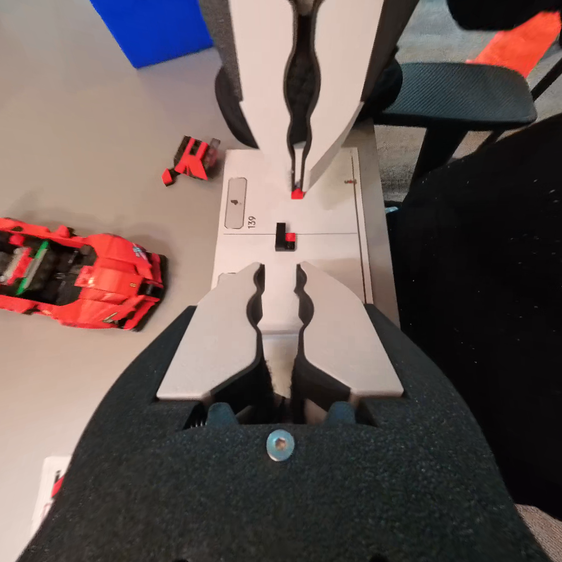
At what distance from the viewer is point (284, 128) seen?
0.13 m

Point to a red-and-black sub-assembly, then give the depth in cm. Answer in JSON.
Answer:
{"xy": [194, 161], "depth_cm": 20.9}

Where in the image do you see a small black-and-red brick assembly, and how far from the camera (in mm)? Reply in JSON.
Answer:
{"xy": [285, 237], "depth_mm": 198}

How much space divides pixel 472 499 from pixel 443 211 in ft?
0.74

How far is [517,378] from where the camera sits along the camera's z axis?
14.9cm

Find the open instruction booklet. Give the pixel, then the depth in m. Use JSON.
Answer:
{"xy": [328, 212], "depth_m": 0.206}

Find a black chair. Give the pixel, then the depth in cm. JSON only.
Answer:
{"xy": [456, 91], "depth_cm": 28.6}

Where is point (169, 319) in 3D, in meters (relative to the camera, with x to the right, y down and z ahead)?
(-0.087, 0.030, 0.184)

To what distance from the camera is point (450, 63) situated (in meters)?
0.30

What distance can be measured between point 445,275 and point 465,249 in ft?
0.09

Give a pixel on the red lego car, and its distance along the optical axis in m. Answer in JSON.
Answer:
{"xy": [82, 273], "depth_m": 0.173}

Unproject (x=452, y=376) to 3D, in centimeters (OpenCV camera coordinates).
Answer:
(12.2, 6.8, 16.7)

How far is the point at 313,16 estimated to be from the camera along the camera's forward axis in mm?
99

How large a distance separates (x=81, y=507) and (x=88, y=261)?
0.585 feet

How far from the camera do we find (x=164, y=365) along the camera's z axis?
7.2 cm

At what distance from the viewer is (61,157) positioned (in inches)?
9.40

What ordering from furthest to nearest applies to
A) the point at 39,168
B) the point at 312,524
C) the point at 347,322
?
the point at 39,168 > the point at 347,322 > the point at 312,524

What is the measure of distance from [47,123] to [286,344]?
0.34 meters

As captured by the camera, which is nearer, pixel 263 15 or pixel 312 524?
pixel 312 524

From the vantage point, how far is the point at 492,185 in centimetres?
19.3

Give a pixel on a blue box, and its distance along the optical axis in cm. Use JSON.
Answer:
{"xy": [152, 27], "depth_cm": 24.4}

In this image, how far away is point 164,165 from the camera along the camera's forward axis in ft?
0.76

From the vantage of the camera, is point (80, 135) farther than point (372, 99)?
Yes
